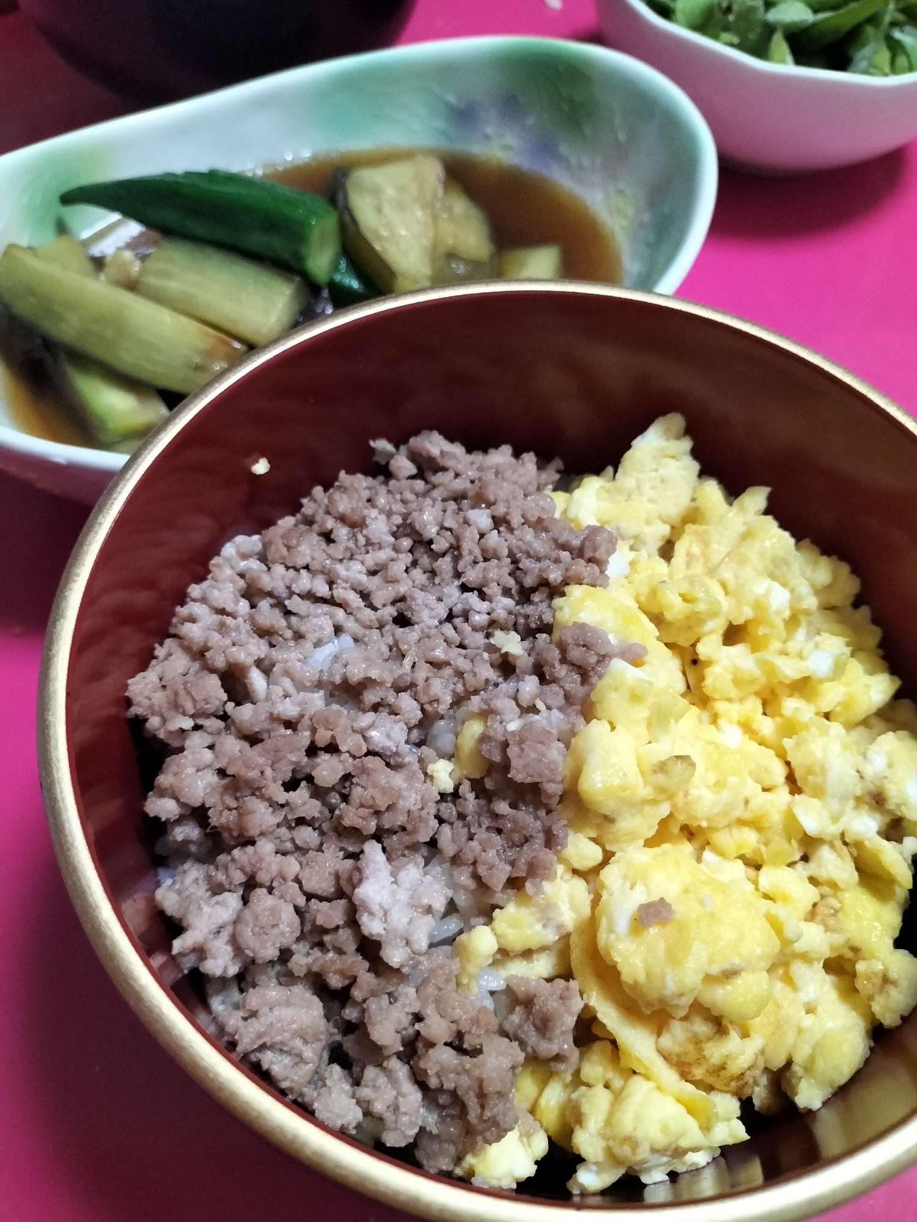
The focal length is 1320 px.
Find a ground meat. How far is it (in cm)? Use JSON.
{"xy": [367, 781], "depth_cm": 19.1}
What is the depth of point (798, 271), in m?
0.28
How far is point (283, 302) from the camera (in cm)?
26.1
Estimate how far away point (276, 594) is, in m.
0.21
